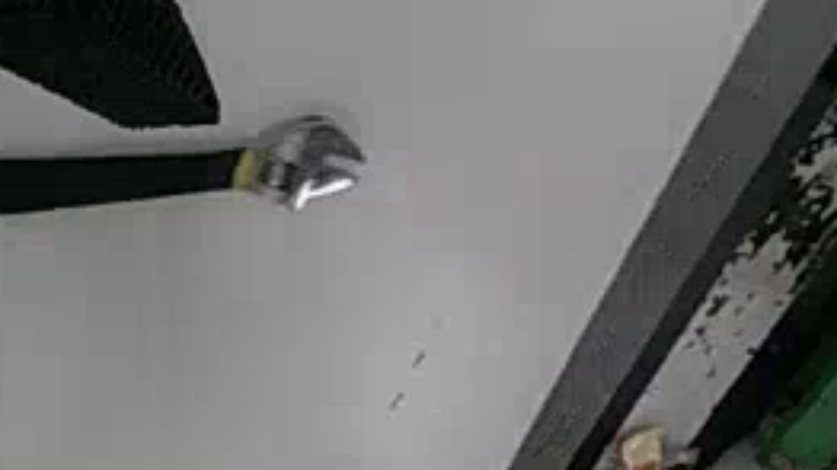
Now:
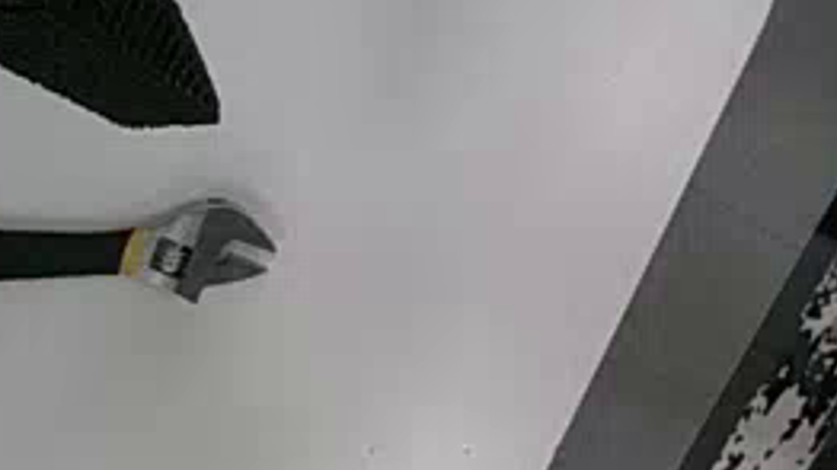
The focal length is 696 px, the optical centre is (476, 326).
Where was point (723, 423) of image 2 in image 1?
[710, 268]
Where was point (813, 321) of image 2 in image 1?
[804, 167]
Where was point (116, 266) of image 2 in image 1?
[228, 182]
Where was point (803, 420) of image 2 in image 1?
[786, 264]
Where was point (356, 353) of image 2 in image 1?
[426, 245]
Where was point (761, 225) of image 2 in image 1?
[764, 71]
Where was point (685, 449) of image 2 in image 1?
[673, 293]
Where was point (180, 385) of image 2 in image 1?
[280, 280]
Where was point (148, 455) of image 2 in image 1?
[254, 340]
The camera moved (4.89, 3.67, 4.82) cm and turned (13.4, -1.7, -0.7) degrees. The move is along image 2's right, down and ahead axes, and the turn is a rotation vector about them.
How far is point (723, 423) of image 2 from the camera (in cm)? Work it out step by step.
Same point in image 1: (710, 268)
Lens distortion: small
Corrected for the turn = (710, 268) rotated by (-13.4, 1.7, 0.7) degrees = (735, 435)
Shift in x = 735 - 723 = 12 px
Pixels from centre = 735 - 476 = 259 px
Depth = (focal length * move right - pixels from centre * move ahead) / shift = (696 * 4.89 - 259 * 4.82) / 12 = (3403.44 - 1248.38) / 12 = 2155.06 / 12 = 179.6 cm
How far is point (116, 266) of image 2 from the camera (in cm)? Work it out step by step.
Same point in image 1: (228, 182)
Lens distortion: small
Corrected for the turn = (228, 182) rotated by (-13.4, 1.7, 0.7) degrees = (257, 345)
Shift in x = 257 - 116 = 141 px
Pixels from centre = 257 - 476 = -219 px
Depth = (focal length * move right - pixels from centre * move ahead) / shift = (696 * 4.89 - (-219) * 4.82) / 141 = (3403.44 - (-1055.58)) / 141 = 4459.02 / 141 = 31.6 cm
